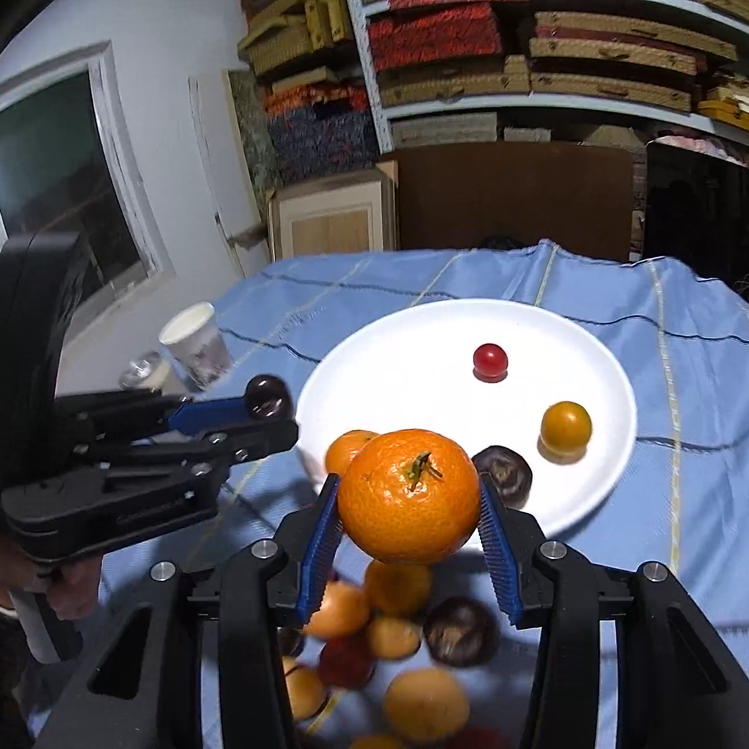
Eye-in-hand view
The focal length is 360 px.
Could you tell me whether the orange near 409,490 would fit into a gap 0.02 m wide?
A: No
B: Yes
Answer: A
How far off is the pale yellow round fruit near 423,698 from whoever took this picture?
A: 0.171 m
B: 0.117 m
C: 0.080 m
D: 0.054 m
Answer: B
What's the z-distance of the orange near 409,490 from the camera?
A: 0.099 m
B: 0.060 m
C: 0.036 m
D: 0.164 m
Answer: A
